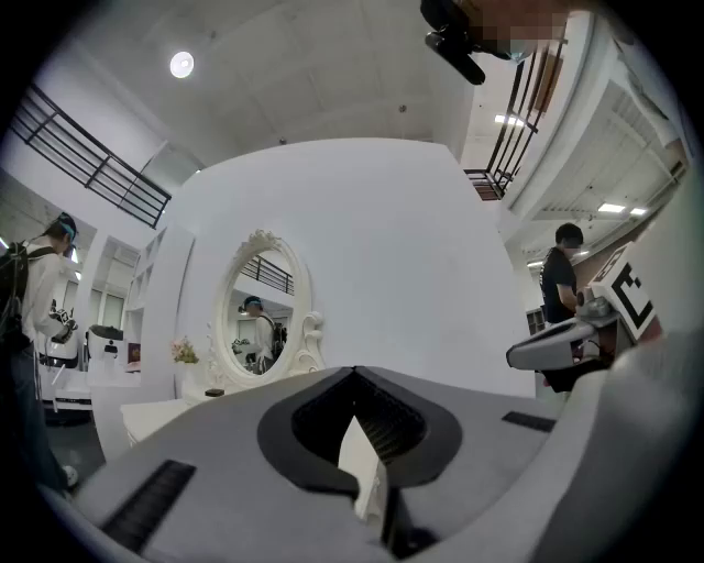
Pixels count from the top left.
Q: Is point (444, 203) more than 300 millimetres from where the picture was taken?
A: Yes
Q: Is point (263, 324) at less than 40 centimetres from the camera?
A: No
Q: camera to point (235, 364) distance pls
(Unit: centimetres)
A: About 61.5 centimetres
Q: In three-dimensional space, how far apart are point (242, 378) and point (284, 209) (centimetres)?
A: About 86.2 centimetres
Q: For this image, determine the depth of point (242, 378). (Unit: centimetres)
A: About 55.3 centimetres
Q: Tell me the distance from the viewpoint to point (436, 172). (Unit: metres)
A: About 0.702 metres
